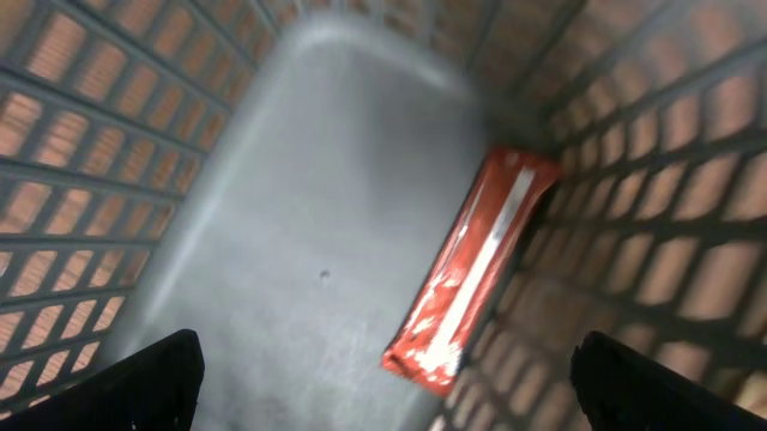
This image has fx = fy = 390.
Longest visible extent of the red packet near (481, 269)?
~6.9 in
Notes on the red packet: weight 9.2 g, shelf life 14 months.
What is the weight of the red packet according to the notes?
The red packet weighs 9.2 g.
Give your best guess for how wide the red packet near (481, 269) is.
~1.7 in
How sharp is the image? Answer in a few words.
Soft and somewhat blurry.
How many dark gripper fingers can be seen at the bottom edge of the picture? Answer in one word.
Two
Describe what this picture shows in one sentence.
A camera looks down into a grey plastic basket with grid-like sides, where a shiny red packet lies against one side, and two dark gripper fingers show at the bottom edge.
